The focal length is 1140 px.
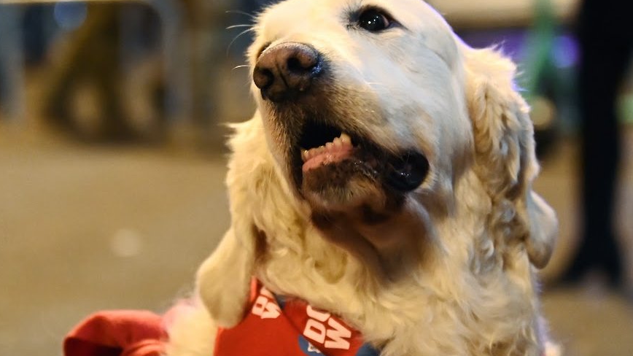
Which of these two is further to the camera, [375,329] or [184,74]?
[184,74]

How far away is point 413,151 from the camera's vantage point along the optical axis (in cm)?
205

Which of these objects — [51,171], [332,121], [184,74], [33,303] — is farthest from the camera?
[184,74]

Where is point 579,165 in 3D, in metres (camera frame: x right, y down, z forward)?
(1.13, -0.05, 4.93)

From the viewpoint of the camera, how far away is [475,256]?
215 cm

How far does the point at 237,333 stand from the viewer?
2.13 m

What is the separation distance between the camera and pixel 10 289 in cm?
496

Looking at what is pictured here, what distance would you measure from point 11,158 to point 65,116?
1451 millimetres

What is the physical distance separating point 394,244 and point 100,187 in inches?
213

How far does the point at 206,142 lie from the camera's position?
29.4 ft

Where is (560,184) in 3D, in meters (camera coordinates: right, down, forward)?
(1.55, 0.04, 7.28)

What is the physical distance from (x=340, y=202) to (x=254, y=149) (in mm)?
282

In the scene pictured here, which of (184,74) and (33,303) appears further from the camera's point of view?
(184,74)

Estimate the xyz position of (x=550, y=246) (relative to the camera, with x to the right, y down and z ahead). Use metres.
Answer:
(0.45, 0.13, 2.19)

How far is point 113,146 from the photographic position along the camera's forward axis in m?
9.01

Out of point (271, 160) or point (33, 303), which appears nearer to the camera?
point (271, 160)

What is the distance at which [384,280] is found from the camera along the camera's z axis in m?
2.14

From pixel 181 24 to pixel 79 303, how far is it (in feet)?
15.9

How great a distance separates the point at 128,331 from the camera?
7.83 ft

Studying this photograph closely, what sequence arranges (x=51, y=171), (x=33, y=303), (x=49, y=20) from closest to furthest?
1. (x=33, y=303)
2. (x=51, y=171)
3. (x=49, y=20)

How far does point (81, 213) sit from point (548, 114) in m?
3.19

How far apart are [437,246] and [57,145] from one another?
283 inches

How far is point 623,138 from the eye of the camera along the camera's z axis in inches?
195
